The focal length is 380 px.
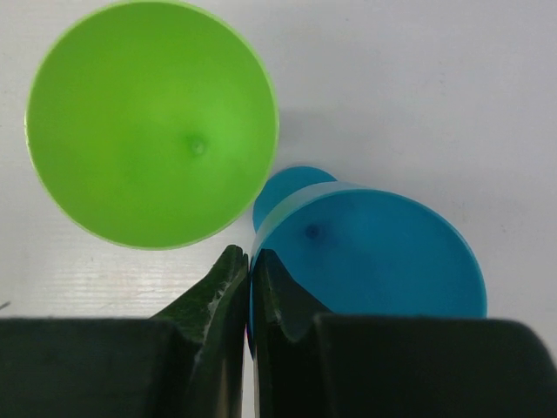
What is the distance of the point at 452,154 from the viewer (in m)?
0.302

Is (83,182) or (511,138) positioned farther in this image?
(511,138)

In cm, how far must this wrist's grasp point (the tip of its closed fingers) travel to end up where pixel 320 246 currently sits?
5.6

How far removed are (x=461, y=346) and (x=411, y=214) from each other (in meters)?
0.148

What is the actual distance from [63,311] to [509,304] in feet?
1.199

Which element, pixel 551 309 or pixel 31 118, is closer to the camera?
pixel 31 118

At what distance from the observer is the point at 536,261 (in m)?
0.319

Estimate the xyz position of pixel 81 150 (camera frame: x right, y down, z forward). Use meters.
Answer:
(-0.076, -0.023, 0.139)

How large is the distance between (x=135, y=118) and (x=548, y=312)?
14.01 inches

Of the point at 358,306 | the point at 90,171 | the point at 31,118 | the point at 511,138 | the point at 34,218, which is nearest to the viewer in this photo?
the point at 31,118

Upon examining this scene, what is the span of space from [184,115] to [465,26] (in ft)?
0.774

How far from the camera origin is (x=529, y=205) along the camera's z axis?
313 millimetres

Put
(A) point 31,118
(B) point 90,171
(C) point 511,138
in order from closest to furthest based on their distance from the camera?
(A) point 31,118
(B) point 90,171
(C) point 511,138

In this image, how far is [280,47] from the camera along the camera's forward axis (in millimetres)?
282

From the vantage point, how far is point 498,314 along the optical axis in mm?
322

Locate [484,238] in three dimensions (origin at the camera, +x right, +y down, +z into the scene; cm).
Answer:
(16.7, 2.4, 31.3)

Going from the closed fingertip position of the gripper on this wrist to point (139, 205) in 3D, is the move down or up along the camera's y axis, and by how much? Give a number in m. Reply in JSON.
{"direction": "up", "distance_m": 0.019}

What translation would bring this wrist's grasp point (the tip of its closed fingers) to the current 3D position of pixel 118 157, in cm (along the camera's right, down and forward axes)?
(-5.9, -4.0, 1.2)

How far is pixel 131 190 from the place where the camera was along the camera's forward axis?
0.156 m

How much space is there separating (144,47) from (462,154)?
25.6cm

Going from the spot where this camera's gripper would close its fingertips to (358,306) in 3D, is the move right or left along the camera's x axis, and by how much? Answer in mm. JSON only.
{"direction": "right", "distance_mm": 49}

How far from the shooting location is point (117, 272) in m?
0.290

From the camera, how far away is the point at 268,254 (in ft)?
0.410

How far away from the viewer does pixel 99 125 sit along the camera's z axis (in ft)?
0.485

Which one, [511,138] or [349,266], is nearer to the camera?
[349,266]

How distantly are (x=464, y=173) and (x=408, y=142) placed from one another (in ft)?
0.171

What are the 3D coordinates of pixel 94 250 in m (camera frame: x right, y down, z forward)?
(-0.145, 0.032, 0.286)
